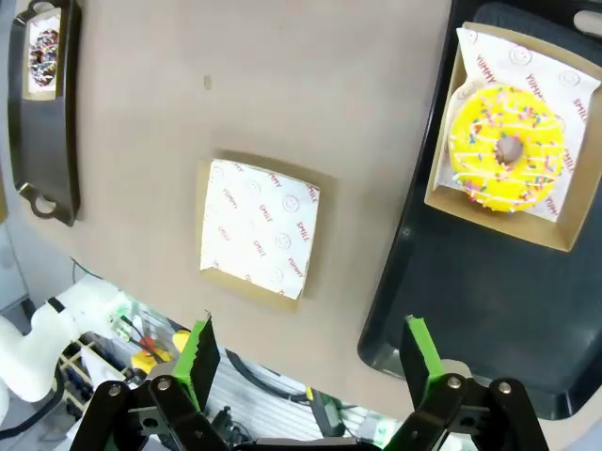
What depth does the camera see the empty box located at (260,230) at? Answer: 35.3 cm.
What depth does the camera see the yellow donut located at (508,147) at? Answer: 21.7 cm.
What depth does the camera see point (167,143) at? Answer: 36.7 cm.
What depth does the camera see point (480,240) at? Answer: 27.2 cm.
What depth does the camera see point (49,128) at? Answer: 46.0 cm.
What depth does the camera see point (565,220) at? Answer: 22.0 cm.
